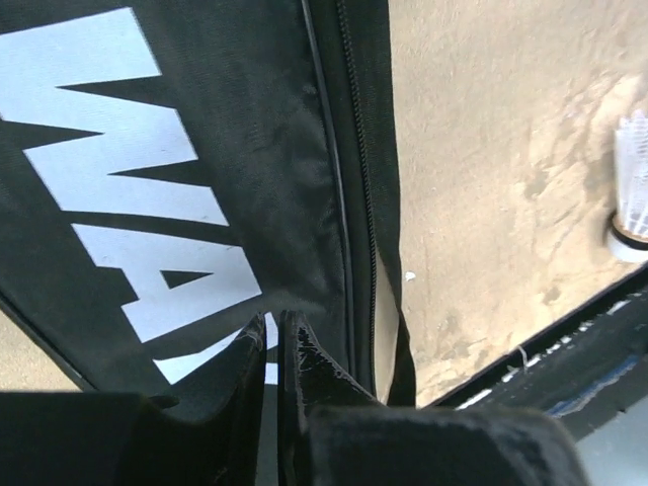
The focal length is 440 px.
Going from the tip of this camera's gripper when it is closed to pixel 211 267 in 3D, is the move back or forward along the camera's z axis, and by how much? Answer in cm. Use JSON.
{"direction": "forward", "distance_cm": 1.9}

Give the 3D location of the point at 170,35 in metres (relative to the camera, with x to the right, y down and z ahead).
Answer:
(-0.046, -0.062, 0.129)

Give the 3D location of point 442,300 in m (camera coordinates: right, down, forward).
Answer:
(0.063, 0.031, 0.235)

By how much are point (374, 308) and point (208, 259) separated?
0.267 feet

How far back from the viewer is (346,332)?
0.203 m

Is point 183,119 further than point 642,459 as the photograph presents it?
No

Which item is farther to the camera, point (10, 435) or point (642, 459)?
point (642, 459)

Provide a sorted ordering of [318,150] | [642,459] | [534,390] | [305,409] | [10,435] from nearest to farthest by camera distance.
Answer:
[10,435] → [305,409] → [318,150] → [534,390] → [642,459]

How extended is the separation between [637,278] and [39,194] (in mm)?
340

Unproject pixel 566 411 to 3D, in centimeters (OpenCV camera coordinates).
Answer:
(17.4, 12.1, 31.7)

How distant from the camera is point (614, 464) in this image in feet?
1.241

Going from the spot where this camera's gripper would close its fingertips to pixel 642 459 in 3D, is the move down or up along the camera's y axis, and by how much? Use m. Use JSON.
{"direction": "down", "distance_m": 0.167}

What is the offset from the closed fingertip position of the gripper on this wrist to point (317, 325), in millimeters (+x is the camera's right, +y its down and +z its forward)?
(11, 11, 48)

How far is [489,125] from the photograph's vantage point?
0.201 m

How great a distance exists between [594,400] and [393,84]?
11.42 inches

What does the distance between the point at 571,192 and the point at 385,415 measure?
0.244 m

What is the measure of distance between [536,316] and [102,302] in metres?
0.242

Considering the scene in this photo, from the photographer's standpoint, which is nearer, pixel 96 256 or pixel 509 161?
pixel 96 256

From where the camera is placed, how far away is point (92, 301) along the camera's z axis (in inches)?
6.14

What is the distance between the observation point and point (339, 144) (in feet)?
0.546

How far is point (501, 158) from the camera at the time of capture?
211mm

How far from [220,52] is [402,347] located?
171 millimetres

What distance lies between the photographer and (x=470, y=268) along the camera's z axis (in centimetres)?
23.3

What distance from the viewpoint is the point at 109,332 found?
163 mm

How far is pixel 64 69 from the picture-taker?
0.124 m

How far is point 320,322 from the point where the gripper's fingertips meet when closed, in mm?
50

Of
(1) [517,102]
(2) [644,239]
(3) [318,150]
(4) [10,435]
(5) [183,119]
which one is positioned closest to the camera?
(4) [10,435]
